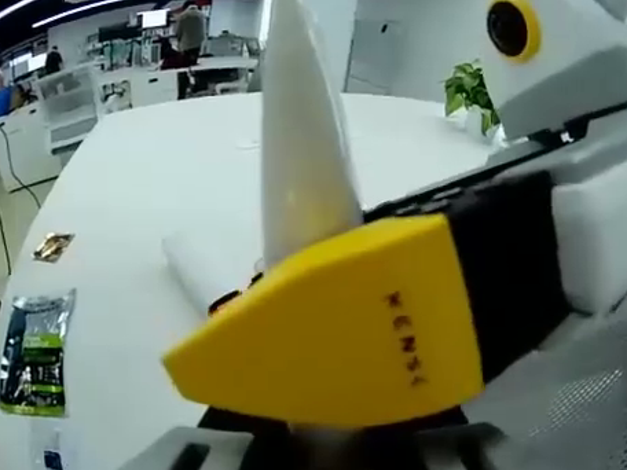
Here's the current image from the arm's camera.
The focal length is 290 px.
Q1. how far away is pixel (114,392) from the camera in this shot
In cm, please.
A1. 18.8 cm

Q2. how far away is pixel (106,201) from the camera in this shot
In cm, please.
A2. 40.7 cm

Q3. how far away is pixel (487,18) from the camera in this shot
In cm, please.
A3. 7.3 cm

Q4. how far away is pixel (190,143) from the camera in this shot
In cm, please.
A4. 61.1 cm

